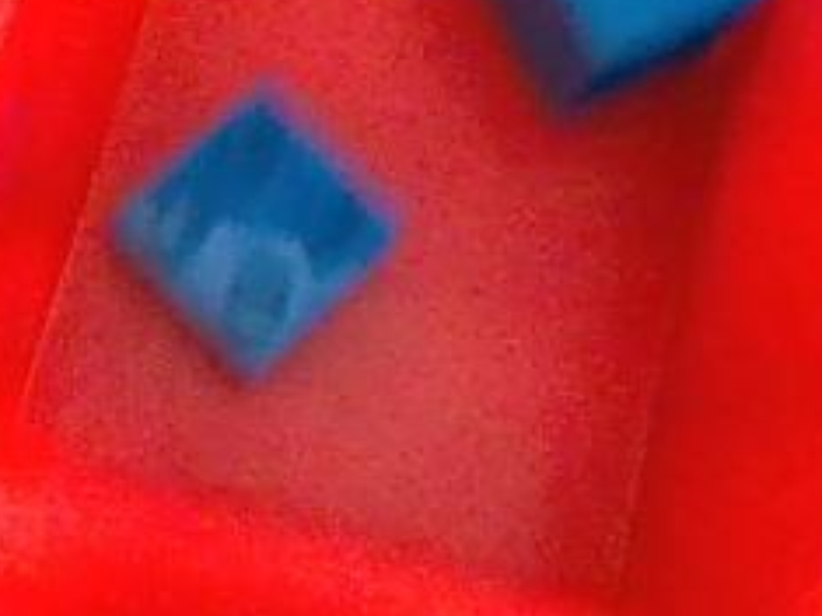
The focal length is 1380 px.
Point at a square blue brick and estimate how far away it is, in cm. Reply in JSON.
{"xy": [253, 229], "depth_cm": 20.2}
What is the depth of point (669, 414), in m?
0.21
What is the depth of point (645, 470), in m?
0.22
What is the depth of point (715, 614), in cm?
17.7
